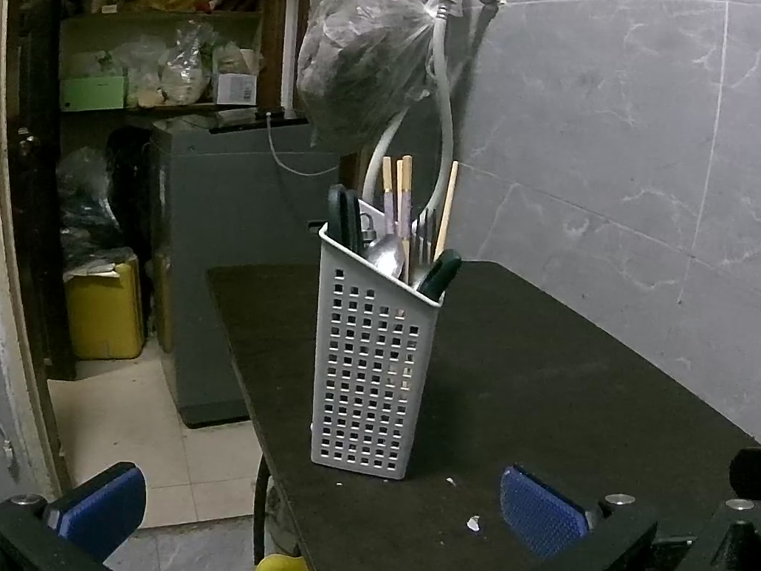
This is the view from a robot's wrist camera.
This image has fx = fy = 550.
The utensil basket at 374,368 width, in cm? around 7.5 cm
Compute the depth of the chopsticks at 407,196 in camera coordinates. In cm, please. around 42.2 cm
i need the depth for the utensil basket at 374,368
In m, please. around 0.361 m
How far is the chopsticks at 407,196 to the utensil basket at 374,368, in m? around 0.148 m
